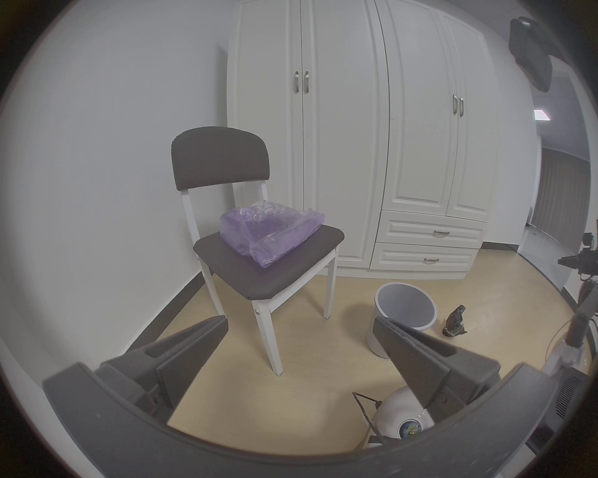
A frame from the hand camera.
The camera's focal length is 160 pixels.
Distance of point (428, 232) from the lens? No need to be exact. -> 749 millimeters
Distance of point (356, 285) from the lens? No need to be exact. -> 911 millimeters
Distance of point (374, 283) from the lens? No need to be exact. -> 909 millimeters
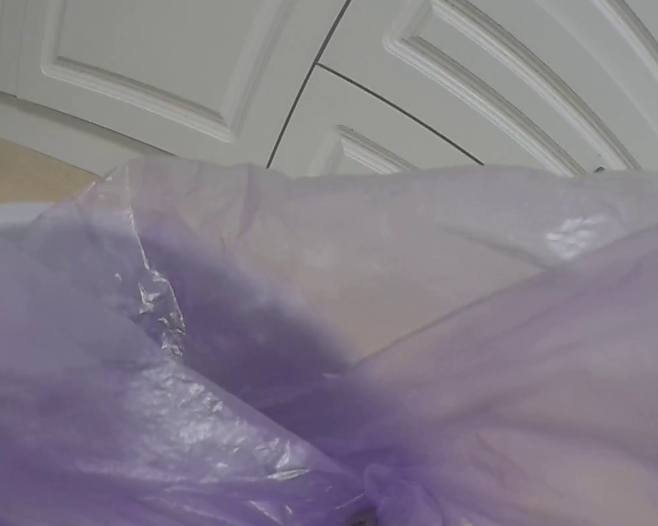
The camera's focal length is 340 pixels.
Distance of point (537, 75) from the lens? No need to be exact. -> 319 millimeters
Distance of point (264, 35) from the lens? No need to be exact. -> 349 millimeters
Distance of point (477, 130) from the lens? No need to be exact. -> 370 millimeters
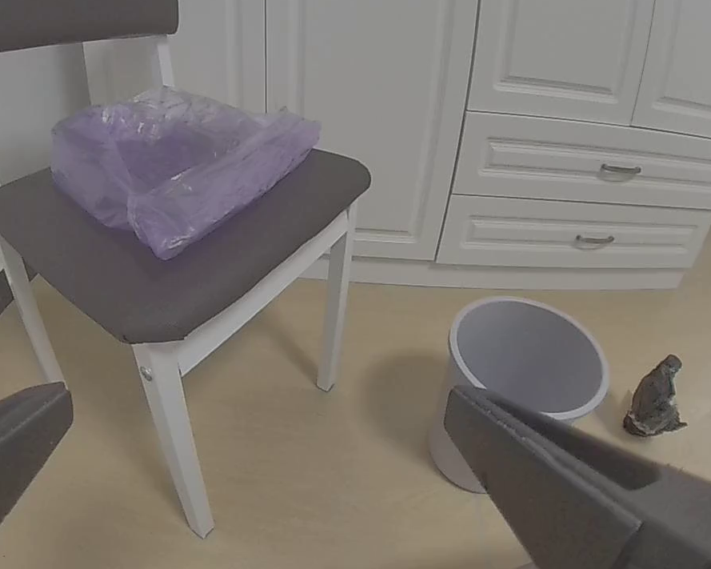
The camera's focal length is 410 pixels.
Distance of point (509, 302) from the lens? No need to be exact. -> 666 millimeters
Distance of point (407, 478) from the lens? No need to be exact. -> 664 millimeters
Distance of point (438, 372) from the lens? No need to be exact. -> 851 millimeters
